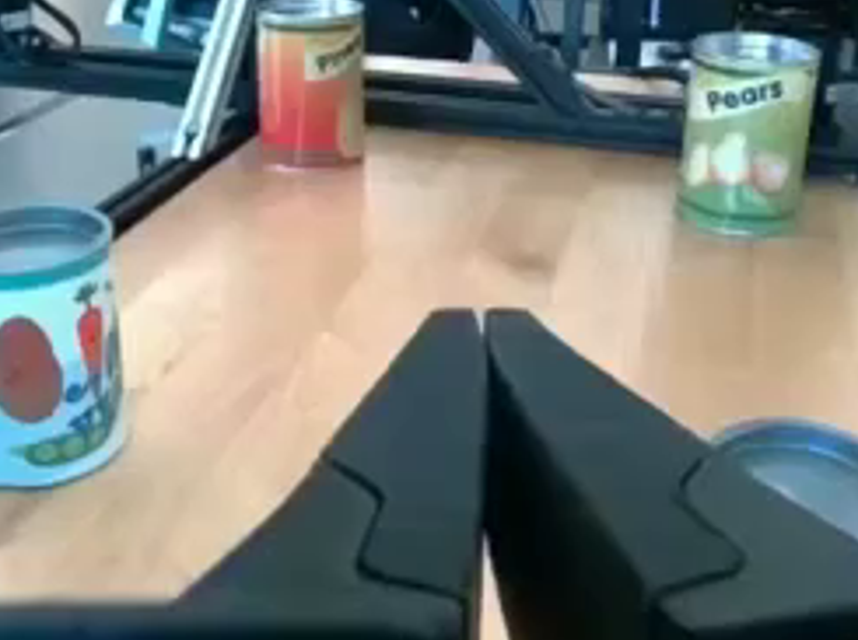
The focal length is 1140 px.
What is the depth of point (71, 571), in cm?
36.1
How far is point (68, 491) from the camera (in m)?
0.40
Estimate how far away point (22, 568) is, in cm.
36.2
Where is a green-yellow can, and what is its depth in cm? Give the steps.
Pixel: (751, 96)
Edges: (739, 231), (756, 36)
Size in the image = √((756 − 739)² + (231 − 36)²) = 196 px
Physical size ≈ 10.8 cm
Distance = focal length × physical size ÷ size in the image = 1140 × 10.8 ÷ 196 = 62.8 cm
